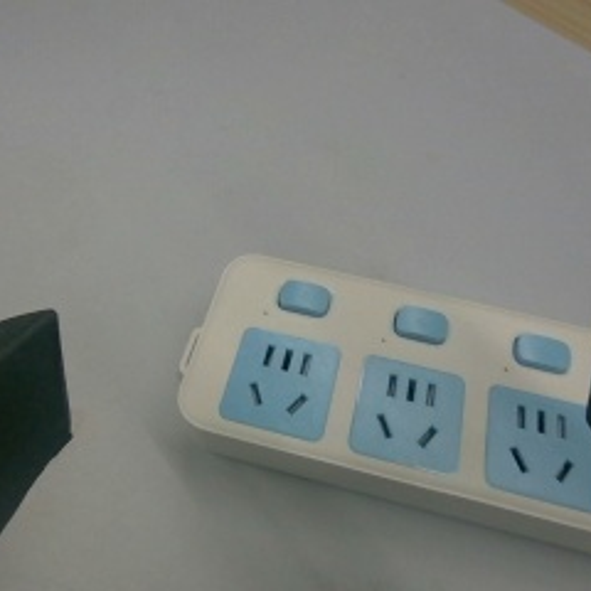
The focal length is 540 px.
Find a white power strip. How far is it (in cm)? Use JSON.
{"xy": [400, 392], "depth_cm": 17.2}
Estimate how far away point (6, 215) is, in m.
0.247
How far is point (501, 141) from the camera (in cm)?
27.7
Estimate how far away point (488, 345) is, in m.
0.182
